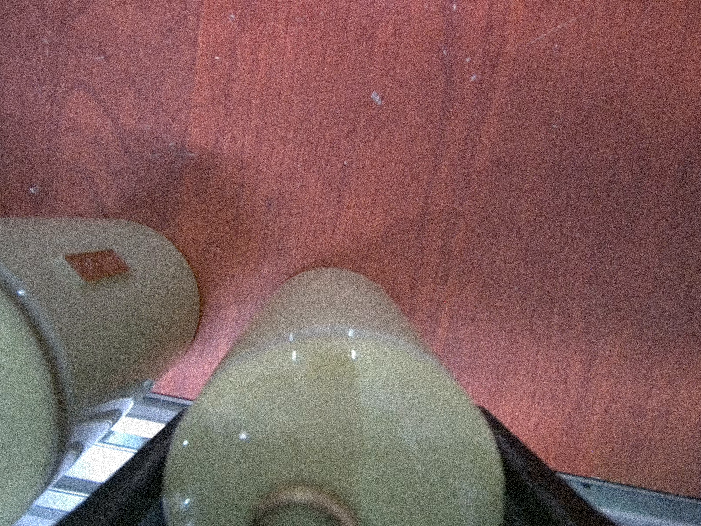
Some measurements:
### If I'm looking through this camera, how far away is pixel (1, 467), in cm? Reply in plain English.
6.0 centimeters from the camera.

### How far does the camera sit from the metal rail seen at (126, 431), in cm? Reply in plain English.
14.8 centimeters or so.

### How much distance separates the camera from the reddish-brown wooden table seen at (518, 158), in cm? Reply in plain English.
Close to 14.7 centimeters.

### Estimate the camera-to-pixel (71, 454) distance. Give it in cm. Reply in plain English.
The depth is 7.3 centimeters.

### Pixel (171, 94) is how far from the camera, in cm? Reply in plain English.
Close to 13.3 centimeters.

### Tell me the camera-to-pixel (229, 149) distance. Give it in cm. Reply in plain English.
I'd estimate 13.8 centimeters.

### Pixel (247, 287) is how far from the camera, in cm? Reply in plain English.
Approximately 14.6 centimeters.

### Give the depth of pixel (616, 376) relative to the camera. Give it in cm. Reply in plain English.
16.3 centimeters or so.

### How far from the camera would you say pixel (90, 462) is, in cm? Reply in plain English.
About 14.8 centimeters from the camera.

